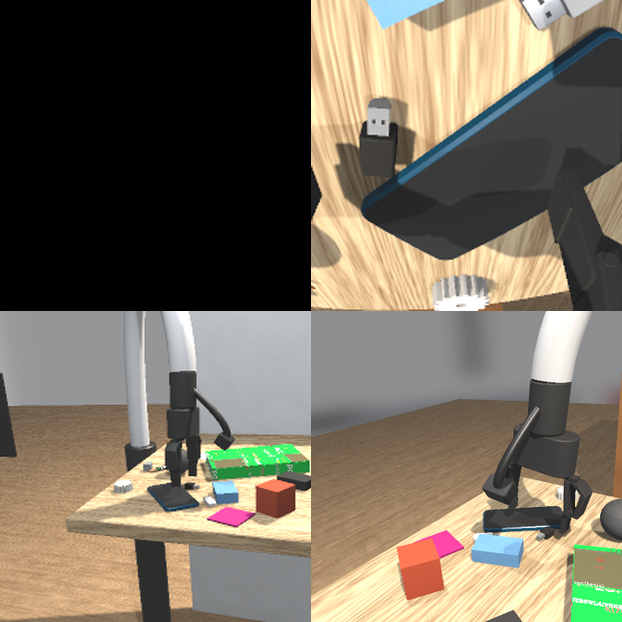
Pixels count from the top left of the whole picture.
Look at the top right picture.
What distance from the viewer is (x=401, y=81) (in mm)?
110

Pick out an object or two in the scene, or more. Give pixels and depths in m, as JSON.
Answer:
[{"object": "gear", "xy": [460, 292], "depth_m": 0.201}, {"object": "plug", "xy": [379, 141], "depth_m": 0.111}, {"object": "phone", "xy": [521, 151], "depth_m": 0.128}]

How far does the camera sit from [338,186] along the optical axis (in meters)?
0.141

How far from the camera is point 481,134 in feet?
0.392

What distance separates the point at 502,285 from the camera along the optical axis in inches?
9.06

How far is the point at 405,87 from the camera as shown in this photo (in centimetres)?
11.1

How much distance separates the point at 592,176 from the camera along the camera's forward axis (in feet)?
0.476

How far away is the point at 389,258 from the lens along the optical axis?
18.7 centimetres
